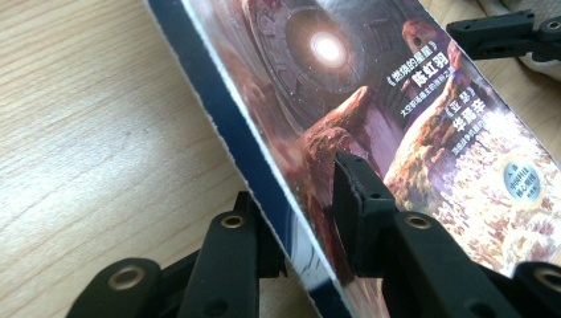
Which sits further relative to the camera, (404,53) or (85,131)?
(404,53)

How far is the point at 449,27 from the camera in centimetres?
16.4

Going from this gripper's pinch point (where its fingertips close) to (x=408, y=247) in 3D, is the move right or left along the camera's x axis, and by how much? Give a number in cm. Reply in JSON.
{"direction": "right", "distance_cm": 1.8}

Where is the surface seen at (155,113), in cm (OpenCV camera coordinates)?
(-5.5, -2.0, 12.6)

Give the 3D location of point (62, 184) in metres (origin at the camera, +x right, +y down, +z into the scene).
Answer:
(-0.084, 0.010, 0.110)

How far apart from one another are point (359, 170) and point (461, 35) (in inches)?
5.00

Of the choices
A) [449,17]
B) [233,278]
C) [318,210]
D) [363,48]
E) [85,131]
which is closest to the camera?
[233,278]

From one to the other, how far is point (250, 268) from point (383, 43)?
141mm

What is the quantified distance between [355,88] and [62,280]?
0.14 m

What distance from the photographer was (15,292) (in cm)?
9.8

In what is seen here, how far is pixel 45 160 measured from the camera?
11.0cm

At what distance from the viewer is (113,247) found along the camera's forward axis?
0.11 metres

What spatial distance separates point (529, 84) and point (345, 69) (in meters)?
0.15

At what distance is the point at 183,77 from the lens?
13.3cm

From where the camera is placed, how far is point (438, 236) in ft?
0.21

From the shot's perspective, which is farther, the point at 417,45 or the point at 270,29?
the point at 417,45

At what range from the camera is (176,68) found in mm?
133

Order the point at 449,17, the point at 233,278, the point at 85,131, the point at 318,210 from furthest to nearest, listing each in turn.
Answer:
the point at 449,17 → the point at 85,131 → the point at 318,210 → the point at 233,278

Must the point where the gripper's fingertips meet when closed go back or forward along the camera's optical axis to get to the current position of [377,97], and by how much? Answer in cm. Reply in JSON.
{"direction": "forward", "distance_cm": 2.4}

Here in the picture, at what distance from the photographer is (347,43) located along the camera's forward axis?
145mm

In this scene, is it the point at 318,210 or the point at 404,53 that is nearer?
the point at 318,210

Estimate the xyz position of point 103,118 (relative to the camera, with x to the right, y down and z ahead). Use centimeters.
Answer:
(-7.4, -1.7, 12.0)

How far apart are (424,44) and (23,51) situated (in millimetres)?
193

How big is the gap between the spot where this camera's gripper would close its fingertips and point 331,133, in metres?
0.02

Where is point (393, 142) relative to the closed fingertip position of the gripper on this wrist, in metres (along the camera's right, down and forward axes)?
(0.041, -0.015, 0.015)

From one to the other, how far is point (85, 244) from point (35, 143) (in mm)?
44

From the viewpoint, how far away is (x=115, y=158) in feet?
0.38
